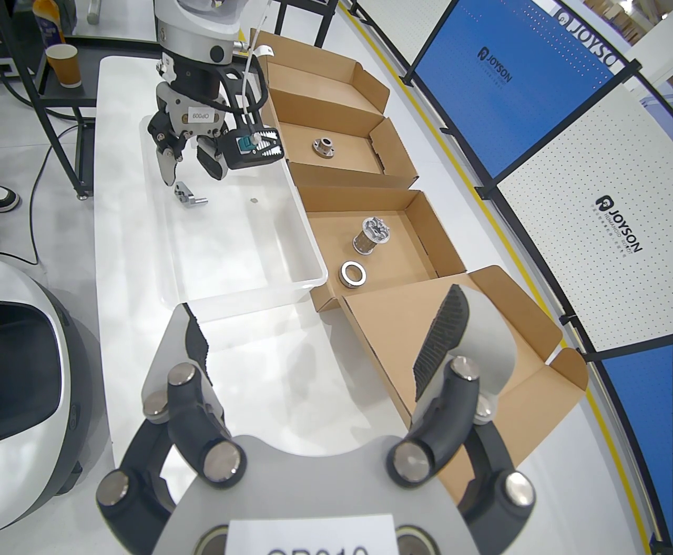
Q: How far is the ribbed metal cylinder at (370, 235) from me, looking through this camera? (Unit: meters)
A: approx. 0.477 meters
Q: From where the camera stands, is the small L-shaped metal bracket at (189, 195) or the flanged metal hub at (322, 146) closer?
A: the small L-shaped metal bracket
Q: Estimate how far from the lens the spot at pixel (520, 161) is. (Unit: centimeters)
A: approx. 186.3 centimeters
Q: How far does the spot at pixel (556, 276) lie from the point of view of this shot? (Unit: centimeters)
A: approx. 182.6 centimeters
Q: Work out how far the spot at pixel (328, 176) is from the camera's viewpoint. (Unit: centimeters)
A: approx. 52.6 centimeters
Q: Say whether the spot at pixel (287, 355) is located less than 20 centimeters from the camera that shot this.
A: no
